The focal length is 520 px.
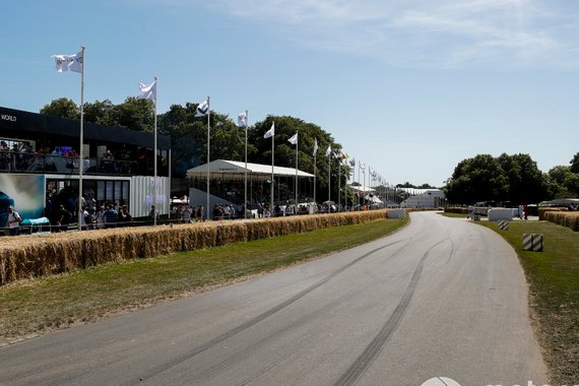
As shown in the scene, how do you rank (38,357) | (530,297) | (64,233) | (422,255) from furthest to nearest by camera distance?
(422,255), (64,233), (530,297), (38,357)

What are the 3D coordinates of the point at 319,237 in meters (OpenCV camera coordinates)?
(1.91, 2.87, 34.32)

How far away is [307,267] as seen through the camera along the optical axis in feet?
62.1

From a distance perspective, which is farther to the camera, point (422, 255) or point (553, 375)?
point (422, 255)

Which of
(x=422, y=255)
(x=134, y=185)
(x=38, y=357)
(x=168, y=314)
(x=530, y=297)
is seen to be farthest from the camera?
(x=134, y=185)

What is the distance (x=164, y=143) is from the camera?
3782 cm

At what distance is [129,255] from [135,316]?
9536 millimetres

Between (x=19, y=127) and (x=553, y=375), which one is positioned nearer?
(x=553, y=375)

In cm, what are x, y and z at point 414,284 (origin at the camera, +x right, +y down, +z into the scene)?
(365, 268, 1565)

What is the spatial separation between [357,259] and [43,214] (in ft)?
51.2

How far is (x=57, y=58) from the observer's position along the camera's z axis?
2229cm

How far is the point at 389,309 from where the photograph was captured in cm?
1212

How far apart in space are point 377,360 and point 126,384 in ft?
12.5

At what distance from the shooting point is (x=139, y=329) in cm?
978

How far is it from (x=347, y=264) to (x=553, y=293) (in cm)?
705

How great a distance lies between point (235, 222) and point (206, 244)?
3.90 meters

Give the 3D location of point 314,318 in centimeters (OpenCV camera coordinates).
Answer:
(50, 261, 1101)

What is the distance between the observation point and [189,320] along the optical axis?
416 inches

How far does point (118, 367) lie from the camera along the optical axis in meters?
7.61

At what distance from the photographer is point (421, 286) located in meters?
15.3

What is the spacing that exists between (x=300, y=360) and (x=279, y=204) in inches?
1905

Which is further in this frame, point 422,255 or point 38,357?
point 422,255

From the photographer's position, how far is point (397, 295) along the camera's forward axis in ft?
45.7
